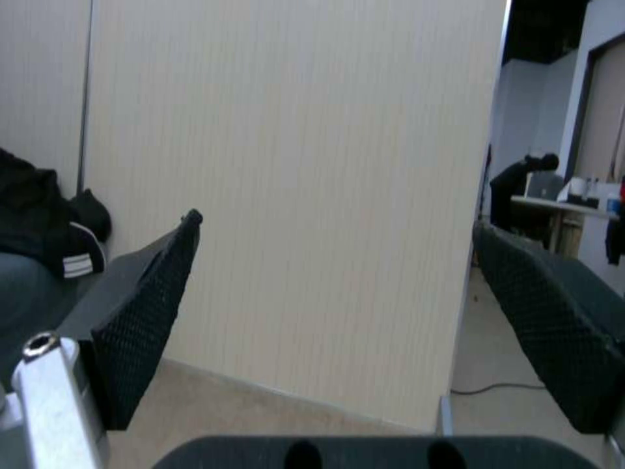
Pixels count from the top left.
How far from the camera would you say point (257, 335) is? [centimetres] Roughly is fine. 109 centimetres
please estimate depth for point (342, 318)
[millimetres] 1058 millimetres
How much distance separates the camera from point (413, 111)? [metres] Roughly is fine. 0.98 metres
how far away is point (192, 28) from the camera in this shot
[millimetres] 1027 millimetres
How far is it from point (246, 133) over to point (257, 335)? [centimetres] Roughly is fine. 51 centimetres
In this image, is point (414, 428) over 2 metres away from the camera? no
